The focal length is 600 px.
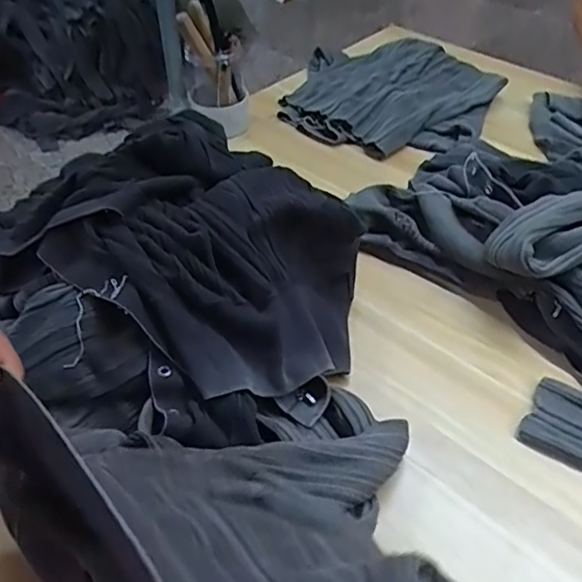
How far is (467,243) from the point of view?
59.0cm

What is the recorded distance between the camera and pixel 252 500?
0.370 meters

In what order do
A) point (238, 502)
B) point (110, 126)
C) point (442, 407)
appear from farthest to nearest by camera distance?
point (110, 126), point (442, 407), point (238, 502)

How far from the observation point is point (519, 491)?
46.4cm

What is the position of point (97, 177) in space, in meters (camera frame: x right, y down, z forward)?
(-0.166, -0.097, 0.517)

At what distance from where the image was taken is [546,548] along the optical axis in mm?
424

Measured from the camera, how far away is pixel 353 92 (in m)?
0.858

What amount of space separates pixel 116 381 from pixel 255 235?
16.2cm

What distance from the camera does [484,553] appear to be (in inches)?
16.54

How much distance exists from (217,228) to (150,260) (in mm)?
70

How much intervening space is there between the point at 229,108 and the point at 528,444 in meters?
0.567

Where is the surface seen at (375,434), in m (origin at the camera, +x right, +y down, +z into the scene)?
(0.063, 0.107, 0.450)

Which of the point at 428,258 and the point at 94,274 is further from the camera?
the point at 428,258

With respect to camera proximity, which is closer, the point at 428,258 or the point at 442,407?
the point at 442,407

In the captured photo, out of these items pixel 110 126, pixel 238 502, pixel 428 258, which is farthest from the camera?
pixel 110 126

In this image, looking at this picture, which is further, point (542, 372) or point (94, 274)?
point (542, 372)

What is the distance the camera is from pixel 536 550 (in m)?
0.423

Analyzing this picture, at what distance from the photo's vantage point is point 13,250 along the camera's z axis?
55.1cm

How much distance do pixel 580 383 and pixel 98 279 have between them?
41.5cm

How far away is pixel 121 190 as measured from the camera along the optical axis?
517 millimetres

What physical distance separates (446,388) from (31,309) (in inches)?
13.84

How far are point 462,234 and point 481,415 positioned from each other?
0.181m

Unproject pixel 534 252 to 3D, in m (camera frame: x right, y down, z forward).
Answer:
(0.213, -0.033, 0.528)
